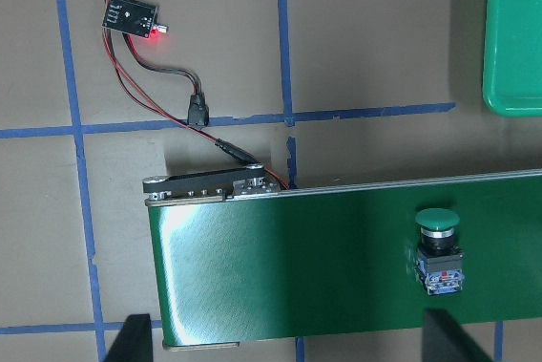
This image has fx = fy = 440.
Exercise: find the lateral displacement from the fingertips to the green button at pixel [431, 218]. Answer in centimeters. Return JSON. Count right as positive.
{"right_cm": 16.2}
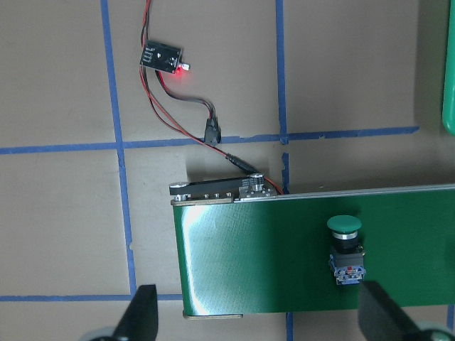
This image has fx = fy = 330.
Exercise: find the lateral displacement from the fingertips to the green button. Answer in centimeters. Return JSON. Use signs: + is right.
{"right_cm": 12.1}
